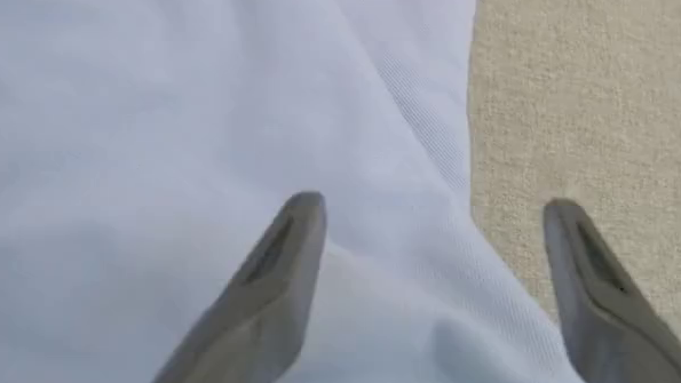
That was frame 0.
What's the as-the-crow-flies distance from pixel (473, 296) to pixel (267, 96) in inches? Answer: 3.5 in
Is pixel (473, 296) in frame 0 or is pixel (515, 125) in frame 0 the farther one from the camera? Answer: Pixel (515, 125) in frame 0
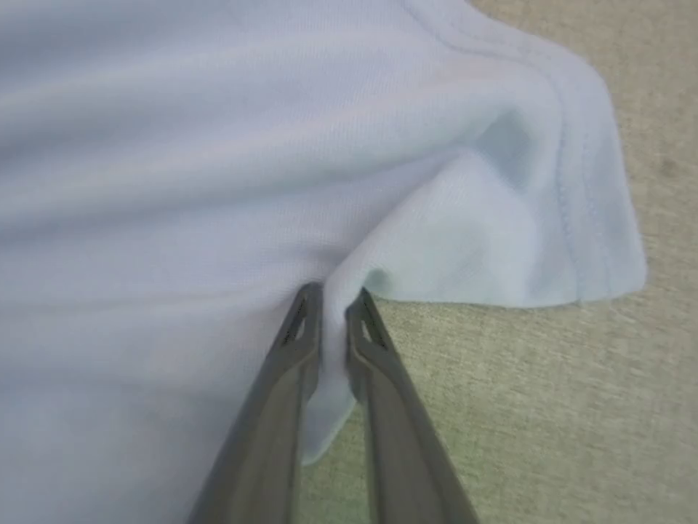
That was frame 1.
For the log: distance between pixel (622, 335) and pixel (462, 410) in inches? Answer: 2.3 in
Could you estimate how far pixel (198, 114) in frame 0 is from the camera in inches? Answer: 7.1 in
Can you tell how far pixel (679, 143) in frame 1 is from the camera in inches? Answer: 5.0 in
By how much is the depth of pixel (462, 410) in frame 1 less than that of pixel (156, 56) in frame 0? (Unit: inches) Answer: 3.0 in
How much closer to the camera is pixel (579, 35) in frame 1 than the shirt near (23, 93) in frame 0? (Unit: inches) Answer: 1.6 in
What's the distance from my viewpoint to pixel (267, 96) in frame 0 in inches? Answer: 7.2 in
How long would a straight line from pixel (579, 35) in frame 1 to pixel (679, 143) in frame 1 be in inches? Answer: 2.0 in
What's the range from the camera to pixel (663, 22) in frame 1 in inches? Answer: 5.3 in
